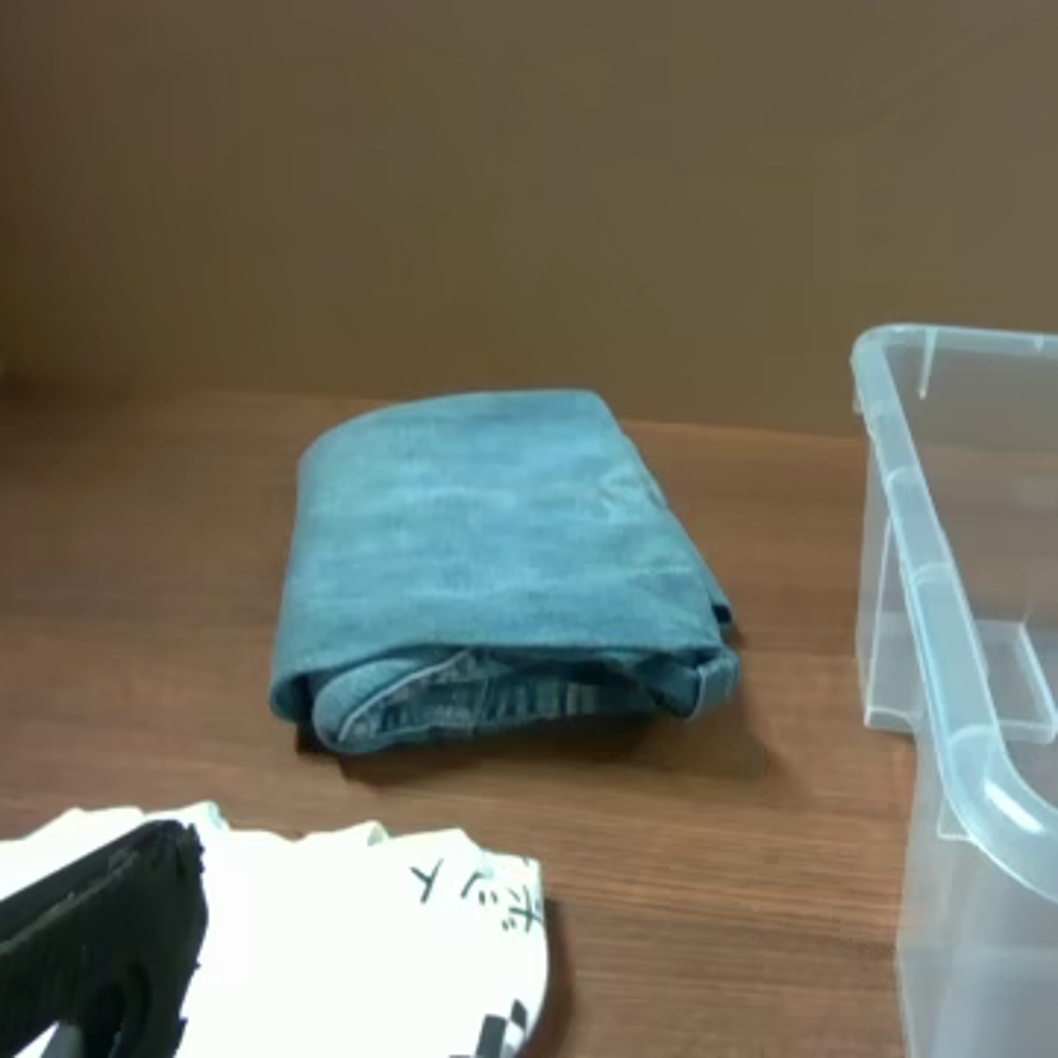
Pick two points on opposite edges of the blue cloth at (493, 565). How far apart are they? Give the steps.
Actual size ≈ 16.3 cm
Opposite edges: (285, 589), (688, 543)
Apparent size = √((688 - 285)² + (589 - 543)²) = 406 px
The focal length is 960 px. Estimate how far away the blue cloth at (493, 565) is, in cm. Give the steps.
Depth = focal length × actual size / apparent size = 960 × 16.3 / 406 = 38.5 cm
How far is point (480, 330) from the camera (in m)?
0.604
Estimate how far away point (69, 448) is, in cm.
54.9
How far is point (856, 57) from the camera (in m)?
0.507
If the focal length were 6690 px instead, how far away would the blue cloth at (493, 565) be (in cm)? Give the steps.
Depth = focal length × actual size / apparent size = 6690 × 16.3 / 406 = 268.6 cm
